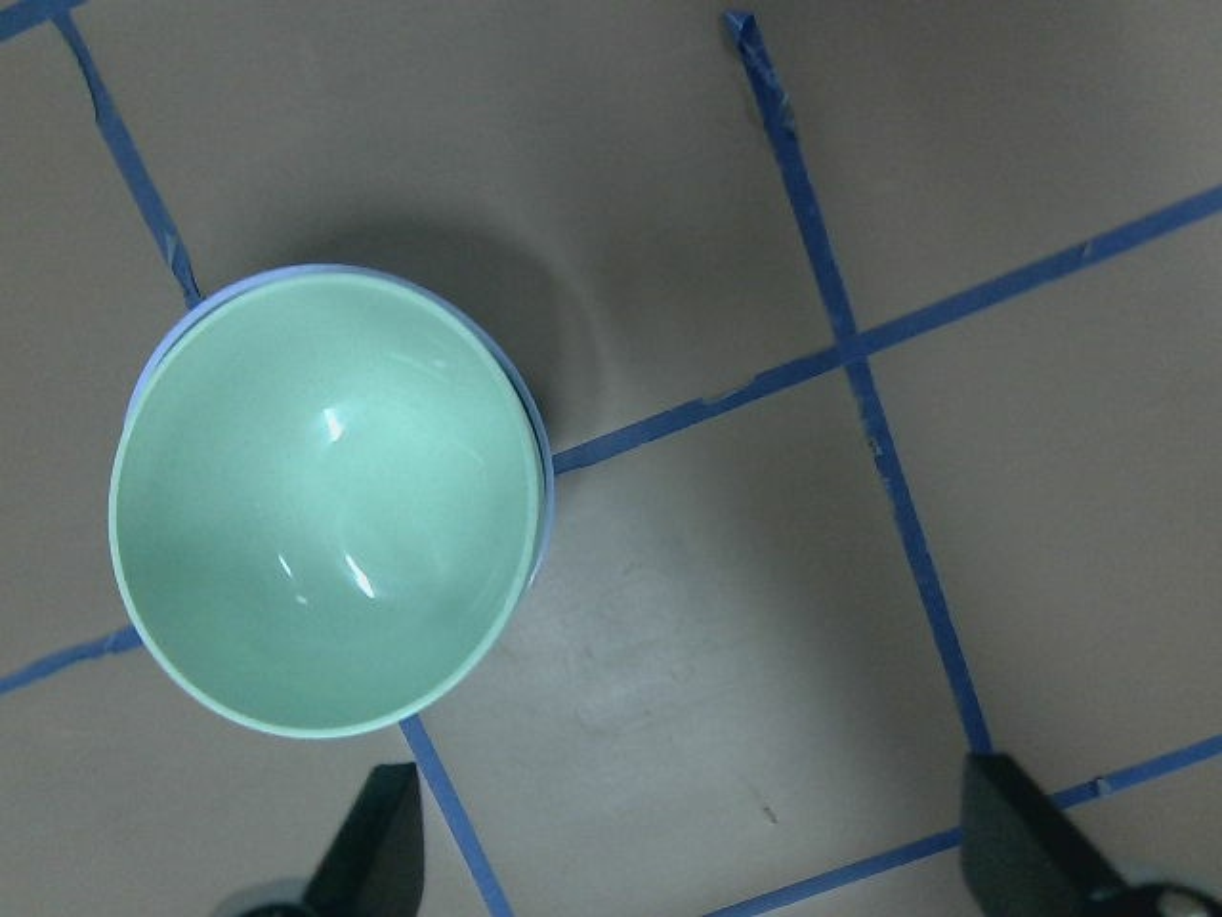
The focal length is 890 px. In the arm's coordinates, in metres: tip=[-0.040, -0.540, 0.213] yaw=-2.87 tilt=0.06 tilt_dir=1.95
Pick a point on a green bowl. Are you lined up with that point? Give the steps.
Green bowl: pixel (333, 476)
Where the gripper would land: (644, 502)
Gap right in the picture ~ -0.129 m
Gap up in the picture ~ 0.016 m
Picture right, in the arm's axes = (cos(yaw), sin(yaw)) = (cos(-2.87), sin(-2.87)) = (-0.963, -0.268)
Picture up, in the arm's axes = (-sin(yaw), cos(yaw)) = (0.268, -0.963)
Move = gap right * picture right + gap up * picture up = -0.129 * (-0.963, -0.268) + 0.016 * (0.268, -0.963) = (0.129, 0.019) m
Goal = tip + move = (-0.040, -0.540) + (0.129, 0.019) = (0.089, -0.521) m
Distance to move = sqrt(0.129**2 + 0.019**2) = 0.130 m
Lined up (within 0.02 m)? 0.130 >= 0.02, so no
